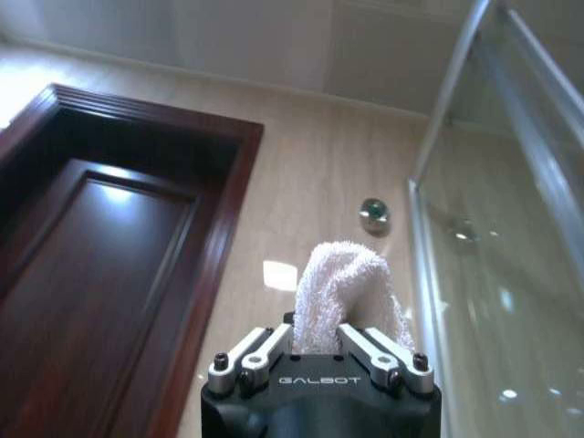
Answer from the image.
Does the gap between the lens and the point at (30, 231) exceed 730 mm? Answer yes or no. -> yes
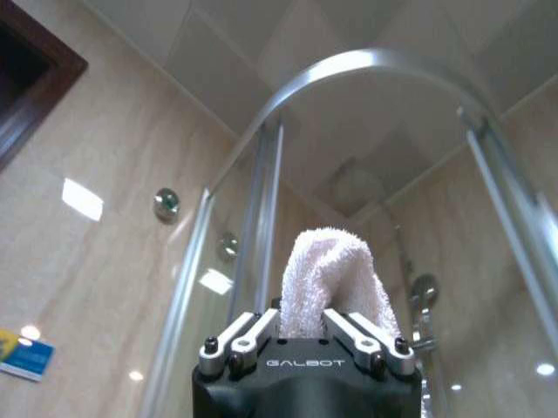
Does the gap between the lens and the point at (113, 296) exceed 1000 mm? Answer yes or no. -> no
